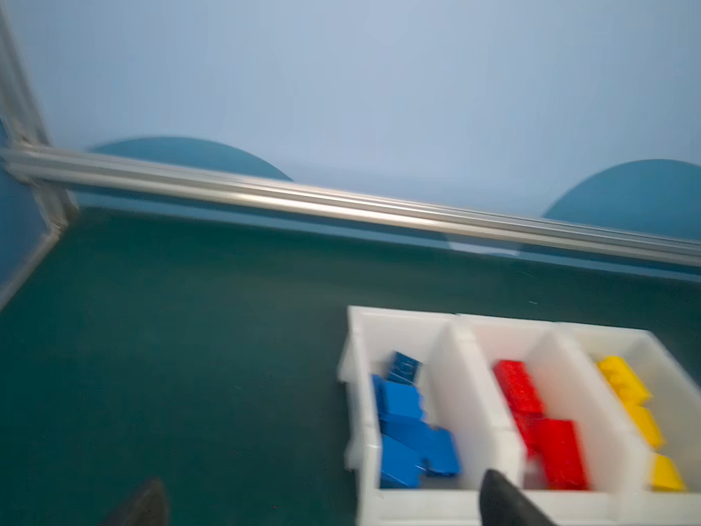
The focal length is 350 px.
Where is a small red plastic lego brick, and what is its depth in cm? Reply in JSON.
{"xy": [555, 434], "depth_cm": 33.3}
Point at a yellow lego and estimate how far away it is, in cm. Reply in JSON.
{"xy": [631, 391], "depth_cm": 35.6}
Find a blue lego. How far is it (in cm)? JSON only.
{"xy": [403, 369], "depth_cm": 37.4}
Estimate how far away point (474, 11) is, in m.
0.40
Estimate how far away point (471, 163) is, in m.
0.52
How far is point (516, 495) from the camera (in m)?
0.08
